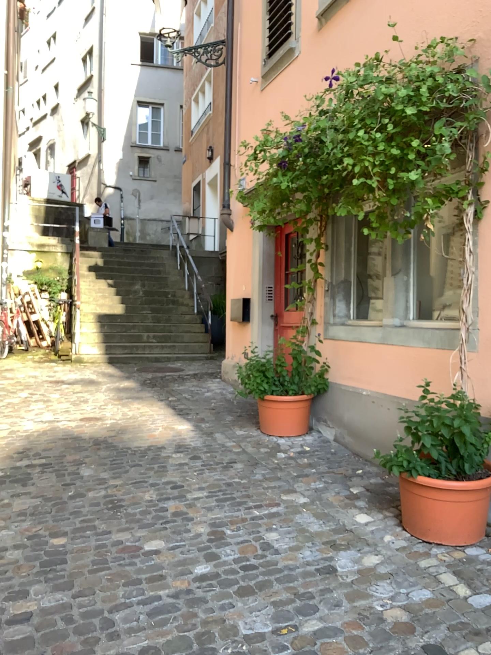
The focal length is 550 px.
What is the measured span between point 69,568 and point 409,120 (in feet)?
9.75

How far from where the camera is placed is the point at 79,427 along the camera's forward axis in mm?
4715

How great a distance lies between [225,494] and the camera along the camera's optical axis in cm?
339

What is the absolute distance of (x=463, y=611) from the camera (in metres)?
2.26

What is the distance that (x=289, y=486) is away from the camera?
11.6ft

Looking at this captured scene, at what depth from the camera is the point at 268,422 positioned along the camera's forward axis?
182 inches

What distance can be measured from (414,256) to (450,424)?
1660 millimetres

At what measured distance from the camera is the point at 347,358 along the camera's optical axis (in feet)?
14.7

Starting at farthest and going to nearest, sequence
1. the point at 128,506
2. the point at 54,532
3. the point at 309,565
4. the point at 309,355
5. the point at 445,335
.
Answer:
1. the point at 309,355
2. the point at 445,335
3. the point at 128,506
4. the point at 54,532
5. the point at 309,565

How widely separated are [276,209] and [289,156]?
46 centimetres

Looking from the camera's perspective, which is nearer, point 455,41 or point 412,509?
point 412,509

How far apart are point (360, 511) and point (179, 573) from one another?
46.7 inches

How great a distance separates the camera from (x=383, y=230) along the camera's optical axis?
3.60 metres

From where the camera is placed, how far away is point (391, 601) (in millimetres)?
2314

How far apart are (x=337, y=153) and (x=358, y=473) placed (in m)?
2.12

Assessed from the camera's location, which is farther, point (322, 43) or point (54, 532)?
point (322, 43)

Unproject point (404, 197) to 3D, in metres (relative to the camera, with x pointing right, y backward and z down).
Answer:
(0.99, -3.45, -0.81)

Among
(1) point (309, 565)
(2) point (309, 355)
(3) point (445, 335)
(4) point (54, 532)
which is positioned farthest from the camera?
(2) point (309, 355)

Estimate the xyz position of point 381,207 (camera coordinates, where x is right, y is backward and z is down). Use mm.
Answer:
(873, -3559, -767)

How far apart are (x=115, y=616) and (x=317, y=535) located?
3.75 ft

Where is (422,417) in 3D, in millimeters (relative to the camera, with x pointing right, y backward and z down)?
(890, -2783, 464)

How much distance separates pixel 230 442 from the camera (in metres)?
4.42

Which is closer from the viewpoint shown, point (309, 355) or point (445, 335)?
point (445, 335)
